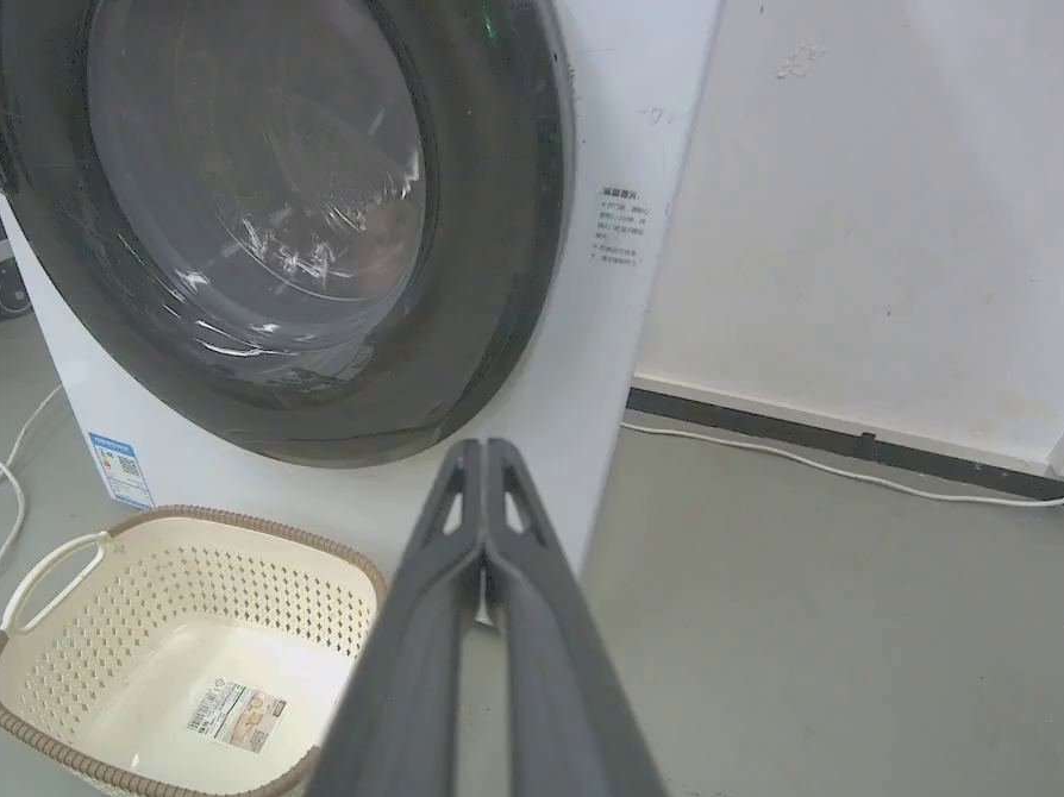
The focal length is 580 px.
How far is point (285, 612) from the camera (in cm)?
61.8
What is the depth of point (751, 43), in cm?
71.0
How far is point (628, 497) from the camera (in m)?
0.87
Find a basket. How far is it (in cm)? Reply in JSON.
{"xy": [168, 679], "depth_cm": 58.9}
